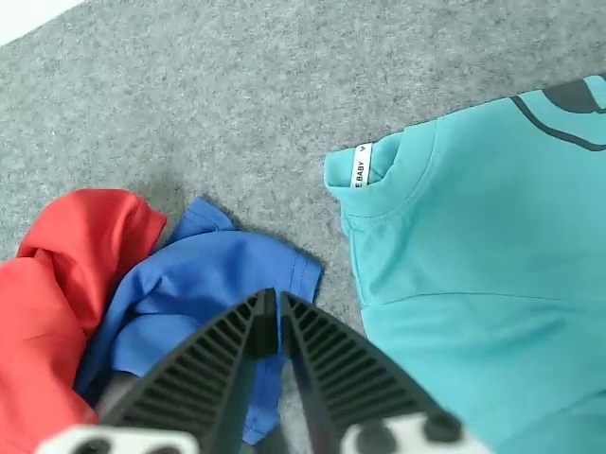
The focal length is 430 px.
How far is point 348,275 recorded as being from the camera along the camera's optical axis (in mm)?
275

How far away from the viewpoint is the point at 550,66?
26.4 cm

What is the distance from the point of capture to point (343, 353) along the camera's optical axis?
0.335ft

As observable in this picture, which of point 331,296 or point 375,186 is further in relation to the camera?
point 331,296

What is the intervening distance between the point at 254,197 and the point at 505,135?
0.17 m

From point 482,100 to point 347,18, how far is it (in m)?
0.12

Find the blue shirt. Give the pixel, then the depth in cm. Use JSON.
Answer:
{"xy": [204, 284], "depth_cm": 27.1}

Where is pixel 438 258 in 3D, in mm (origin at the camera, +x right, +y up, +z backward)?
(80, -18, -250)

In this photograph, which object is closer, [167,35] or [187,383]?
[187,383]

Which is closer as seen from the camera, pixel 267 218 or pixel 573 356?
pixel 573 356

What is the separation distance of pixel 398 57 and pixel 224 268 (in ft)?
0.61

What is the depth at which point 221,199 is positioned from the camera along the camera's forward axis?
318 mm

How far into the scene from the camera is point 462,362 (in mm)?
237

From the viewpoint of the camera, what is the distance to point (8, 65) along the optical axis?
0.43 m

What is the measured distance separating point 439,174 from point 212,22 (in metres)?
0.23

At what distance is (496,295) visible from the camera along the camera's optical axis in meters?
0.24

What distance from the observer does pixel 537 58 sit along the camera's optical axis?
0.27 m

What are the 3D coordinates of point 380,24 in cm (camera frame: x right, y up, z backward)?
(5.7, 14.6, -30.8)
